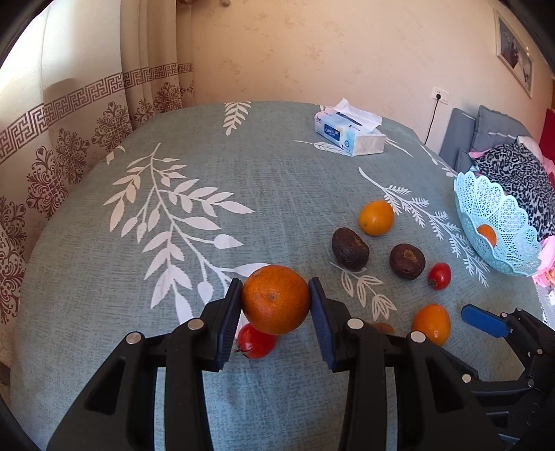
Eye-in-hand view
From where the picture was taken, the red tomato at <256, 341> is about 12.7 cm away.
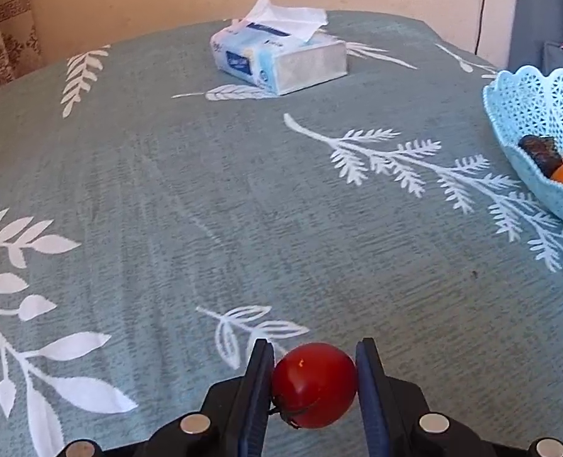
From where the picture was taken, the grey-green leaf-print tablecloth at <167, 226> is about 23.3 cm away.
